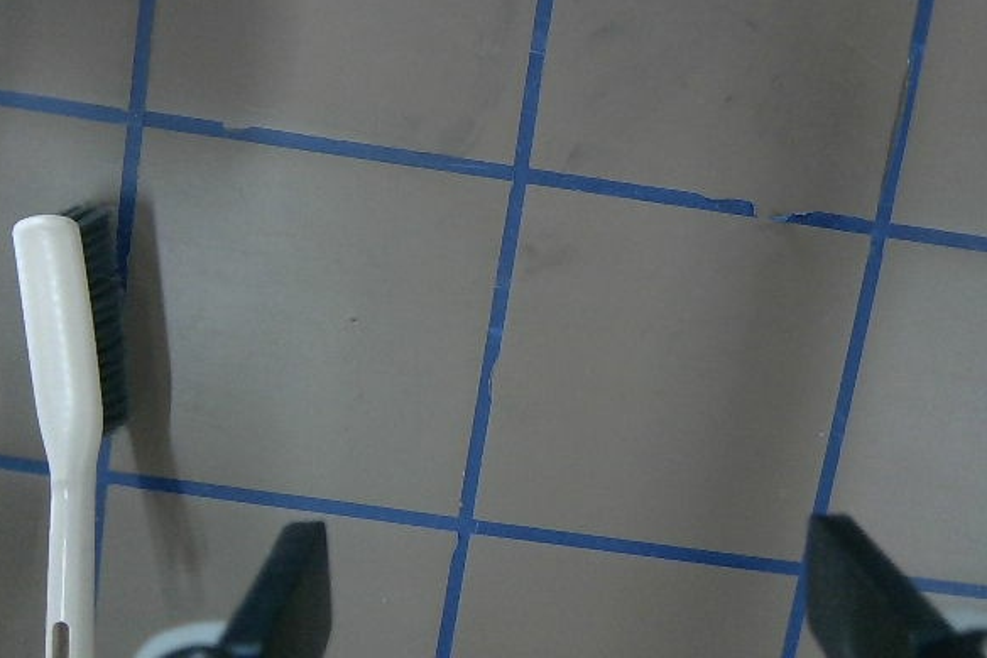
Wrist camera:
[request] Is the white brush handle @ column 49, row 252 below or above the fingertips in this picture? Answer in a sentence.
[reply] The white brush handle @ column 49, row 252 appears above the fingertips in the picture.
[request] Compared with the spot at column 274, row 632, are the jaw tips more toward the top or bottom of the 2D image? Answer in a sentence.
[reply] The jaw tips are nearer the top of the 2D image than the spot at column 274, row 632.
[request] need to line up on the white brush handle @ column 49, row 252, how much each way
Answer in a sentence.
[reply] To face the white brush handle @ column 49, row 252 head-on, the hand should translate 272 mm left and 31 mm up.
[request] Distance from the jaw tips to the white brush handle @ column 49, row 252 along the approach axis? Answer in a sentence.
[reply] Only counting the approach direction, the white brush handle @ column 49, row 252 is forward of the fingertip plane by 288 mm.
